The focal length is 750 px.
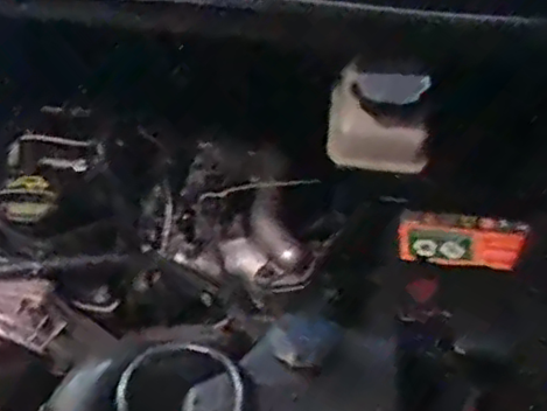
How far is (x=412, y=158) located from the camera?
631mm

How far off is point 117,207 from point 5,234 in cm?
11.5

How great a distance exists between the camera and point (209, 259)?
0.777 metres

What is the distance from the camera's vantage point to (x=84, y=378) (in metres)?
0.611

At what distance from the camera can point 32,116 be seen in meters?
0.816

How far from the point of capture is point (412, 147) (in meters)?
0.631

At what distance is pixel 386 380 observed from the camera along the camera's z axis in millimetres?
604

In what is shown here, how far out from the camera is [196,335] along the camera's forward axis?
2.490 ft

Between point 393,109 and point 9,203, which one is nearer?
point 393,109

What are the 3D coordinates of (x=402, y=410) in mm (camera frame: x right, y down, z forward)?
(104, 164, 596)

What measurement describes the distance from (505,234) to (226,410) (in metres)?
0.364

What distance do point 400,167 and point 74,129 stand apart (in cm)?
35.7

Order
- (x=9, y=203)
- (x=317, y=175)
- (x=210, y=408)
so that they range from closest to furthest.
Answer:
(x=210, y=408), (x=9, y=203), (x=317, y=175)

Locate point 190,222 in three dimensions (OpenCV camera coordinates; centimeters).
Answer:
(-8.6, 1.8, 78.9)

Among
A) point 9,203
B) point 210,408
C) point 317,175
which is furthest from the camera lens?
point 317,175

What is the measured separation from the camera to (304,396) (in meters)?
0.566

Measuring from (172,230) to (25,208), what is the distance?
147 millimetres

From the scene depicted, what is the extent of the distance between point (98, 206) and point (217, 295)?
0.154 m

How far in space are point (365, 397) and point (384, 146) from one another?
0.205 m

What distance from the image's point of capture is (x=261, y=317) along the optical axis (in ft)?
2.474

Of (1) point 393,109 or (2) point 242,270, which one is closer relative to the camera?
(1) point 393,109

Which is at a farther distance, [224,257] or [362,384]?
[224,257]

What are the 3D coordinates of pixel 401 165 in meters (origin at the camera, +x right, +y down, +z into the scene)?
(0.109, -0.034, 0.635)
